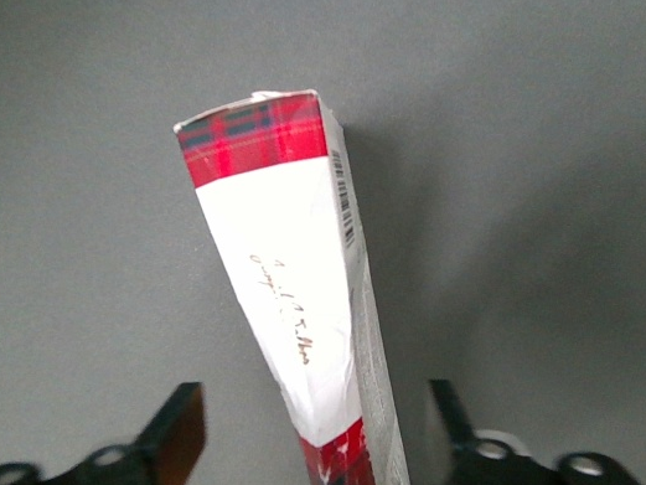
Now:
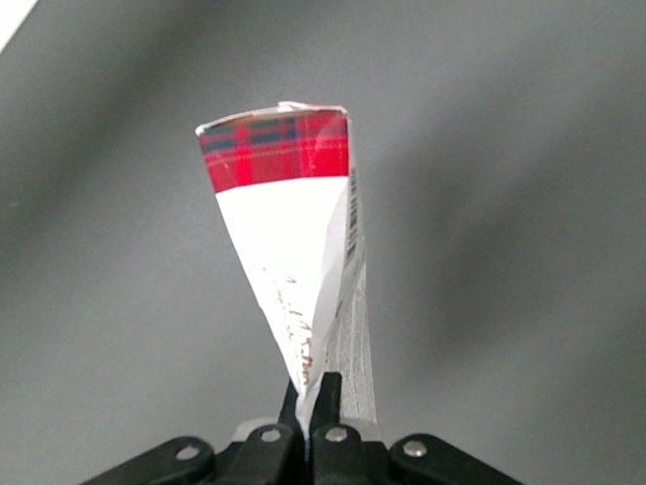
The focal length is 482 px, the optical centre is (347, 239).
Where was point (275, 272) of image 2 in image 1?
moved
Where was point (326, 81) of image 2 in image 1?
[214, 25]
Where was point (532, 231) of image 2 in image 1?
[629, 298]
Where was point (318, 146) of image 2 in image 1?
moved
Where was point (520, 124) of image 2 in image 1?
[596, 87]
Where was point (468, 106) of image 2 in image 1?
[488, 56]
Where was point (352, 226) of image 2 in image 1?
moved
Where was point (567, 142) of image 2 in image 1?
out of view
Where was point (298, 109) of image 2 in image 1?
moved
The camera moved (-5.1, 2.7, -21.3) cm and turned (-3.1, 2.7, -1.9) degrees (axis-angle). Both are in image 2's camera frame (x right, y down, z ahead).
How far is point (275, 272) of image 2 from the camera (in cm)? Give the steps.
Same point in image 1: it moved, so can't triangulate
Estimated depth ≈ 14.1 cm
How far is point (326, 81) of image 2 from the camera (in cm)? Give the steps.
Same point in image 1: (214, 25)
Lens distortion: small
Without the rotation = (214, 25) rotated by (3.1, -2.7, 1.9) degrees = (193, -15)
Shift in x = 193 - 326 = -133 px
Pixels from centre = 193 - 347 = -154 px
Depth = (focal length × move right - pixels from centre × move ahead) / shift = (482 × (-5.1) - (-154) × (-21.3)) / (-133) = (-2458.2 - 3280.2) / (-133) = -5738.4 / (-133) = 43.1 cm
